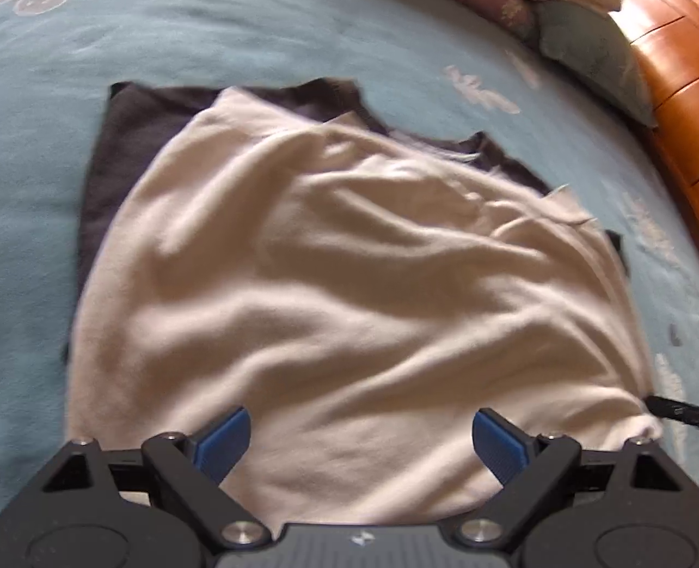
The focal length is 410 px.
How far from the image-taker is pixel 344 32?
1.299 ft

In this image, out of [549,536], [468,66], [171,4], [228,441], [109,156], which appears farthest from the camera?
[468,66]

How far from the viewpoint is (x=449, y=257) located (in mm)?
233

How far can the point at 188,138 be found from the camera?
191 mm

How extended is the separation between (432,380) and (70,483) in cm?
17.6

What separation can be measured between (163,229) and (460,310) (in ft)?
0.55

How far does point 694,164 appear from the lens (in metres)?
0.73

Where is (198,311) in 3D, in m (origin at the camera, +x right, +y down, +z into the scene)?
(-0.064, 0.011, 0.164)

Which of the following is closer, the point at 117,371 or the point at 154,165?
the point at 117,371

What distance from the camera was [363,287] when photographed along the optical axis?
20.9 cm

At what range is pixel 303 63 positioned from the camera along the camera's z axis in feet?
1.07

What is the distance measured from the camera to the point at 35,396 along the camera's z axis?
13.0cm

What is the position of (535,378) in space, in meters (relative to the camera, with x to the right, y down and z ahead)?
(0.123, 0.061, 0.243)

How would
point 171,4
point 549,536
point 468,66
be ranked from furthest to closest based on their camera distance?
point 468,66 → point 171,4 → point 549,536

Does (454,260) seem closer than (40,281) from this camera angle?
No

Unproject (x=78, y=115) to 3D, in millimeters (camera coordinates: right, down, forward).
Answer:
(-172, -111, 199)

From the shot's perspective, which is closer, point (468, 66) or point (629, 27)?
point (468, 66)

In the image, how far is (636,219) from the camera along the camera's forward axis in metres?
0.55

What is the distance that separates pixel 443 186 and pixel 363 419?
0.537ft

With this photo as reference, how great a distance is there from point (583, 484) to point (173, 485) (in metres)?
0.10

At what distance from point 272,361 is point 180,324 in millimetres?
45

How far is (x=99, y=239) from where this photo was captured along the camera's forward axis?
0.547ft

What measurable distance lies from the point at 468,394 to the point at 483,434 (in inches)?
3.66
